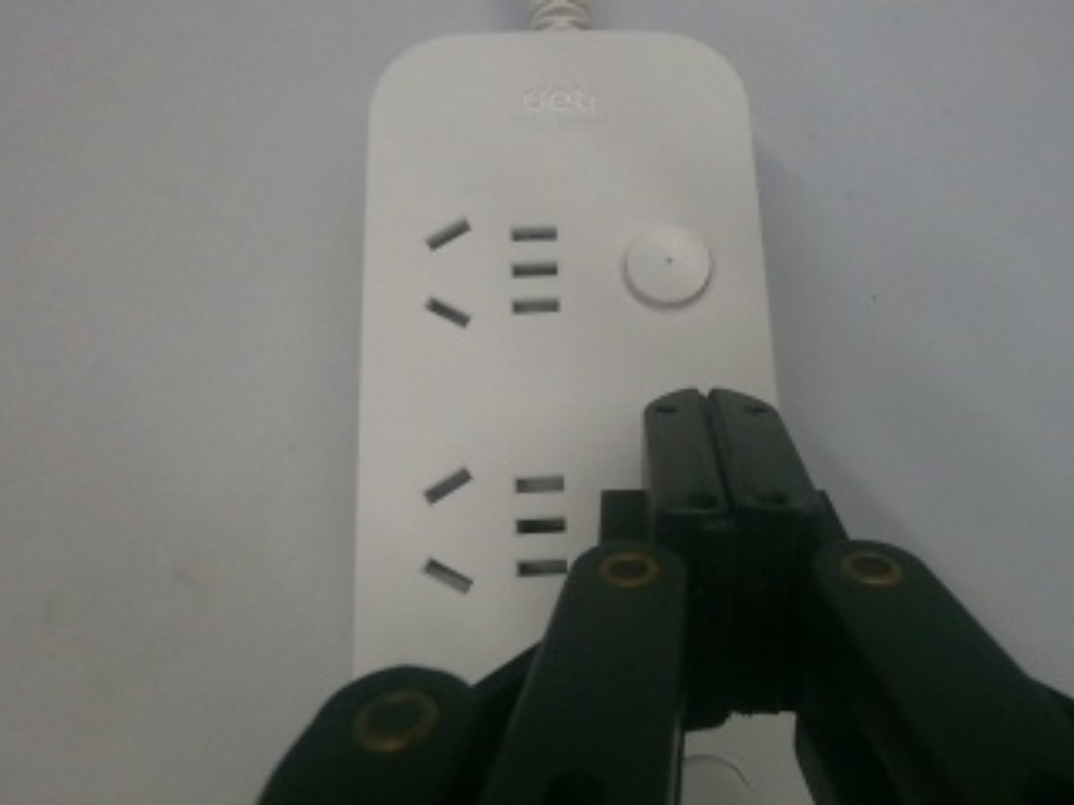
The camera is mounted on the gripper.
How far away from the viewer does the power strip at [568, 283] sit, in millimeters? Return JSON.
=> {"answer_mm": 121}
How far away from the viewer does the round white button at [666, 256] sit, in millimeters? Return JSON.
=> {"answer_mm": 122}
